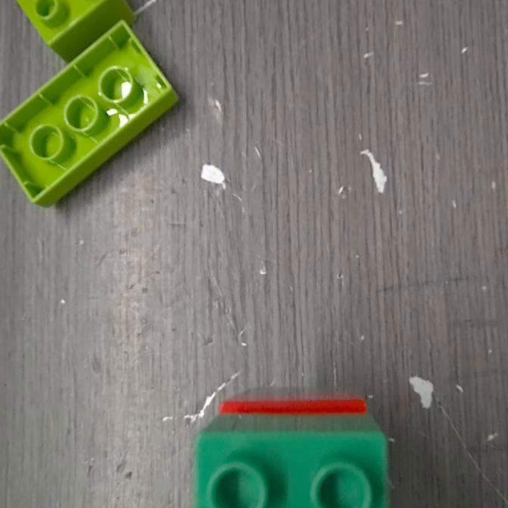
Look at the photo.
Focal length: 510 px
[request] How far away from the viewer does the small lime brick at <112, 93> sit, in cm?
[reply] 19.1 centimeters, roughly.
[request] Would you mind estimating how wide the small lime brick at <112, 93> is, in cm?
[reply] About 3.5 centimeters.
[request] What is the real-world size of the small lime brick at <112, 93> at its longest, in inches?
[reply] Roughly 2.5 inches.
